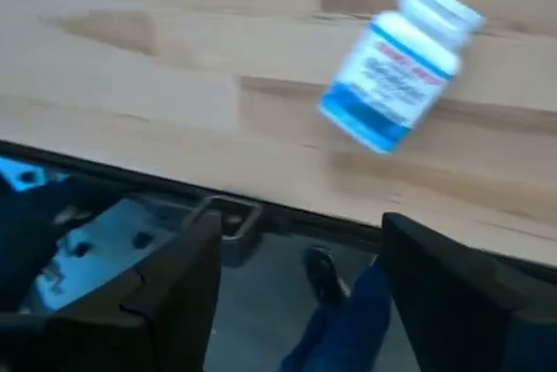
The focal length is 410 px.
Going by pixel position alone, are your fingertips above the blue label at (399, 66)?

no

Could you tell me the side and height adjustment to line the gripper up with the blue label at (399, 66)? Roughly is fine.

right 5 centimetres and up 3 centimetres

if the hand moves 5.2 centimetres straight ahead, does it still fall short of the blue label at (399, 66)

yes

